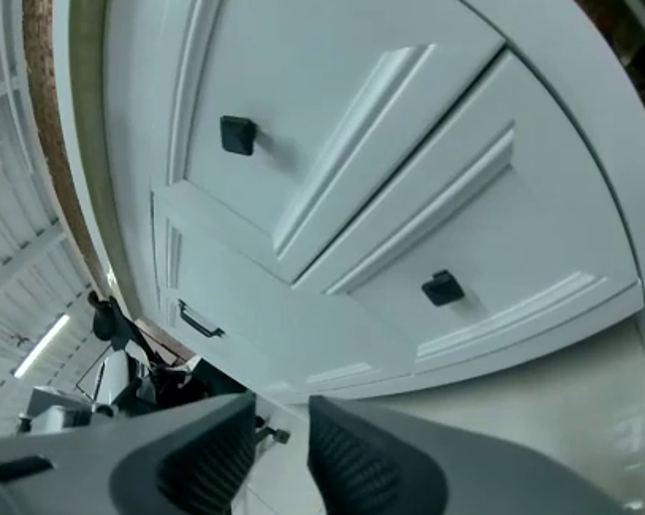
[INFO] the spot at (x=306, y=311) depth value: 0.313 metres
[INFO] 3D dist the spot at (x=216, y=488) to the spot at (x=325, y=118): 0.212 metres
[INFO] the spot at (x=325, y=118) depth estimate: 0.157 metres
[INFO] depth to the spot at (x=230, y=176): 0.213 metres
